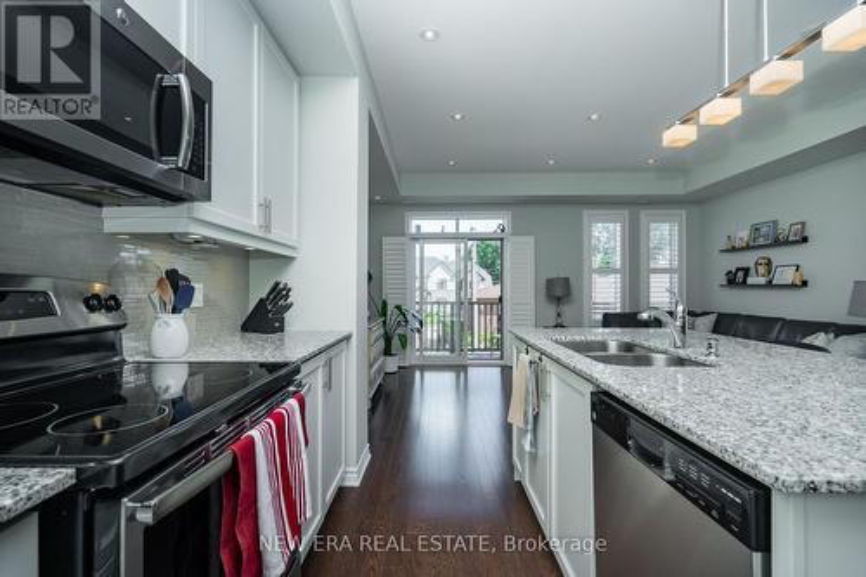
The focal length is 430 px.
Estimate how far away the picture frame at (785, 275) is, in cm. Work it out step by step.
Edges: (771, 276), (803, 276)
True size ≈ 37.4 cm
Size in pixels = 803 - 771 = 32 px
Depth = focal length * true size / size in pixels = 430 * 37.4 / 32 = 502.6 cm
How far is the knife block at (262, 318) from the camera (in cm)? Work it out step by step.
Edges: (240, 324), (284, 324)
True size ≈ 24.7 cm
Size in pixels = 284 - 240 = 44 px
Depth = focal length * true size / size in pixels = 430 * 24.7 / 44 = 241.4 cm
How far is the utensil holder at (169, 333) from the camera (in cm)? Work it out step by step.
Edges: (169, 313), (169, 358)
True size ≈ 17.0 cm
Size in pixels = 358 - 313 = 45 px
Depth = focal length * true size / size in pixels = 430 * 17.0 / 45 = 162.4 cm
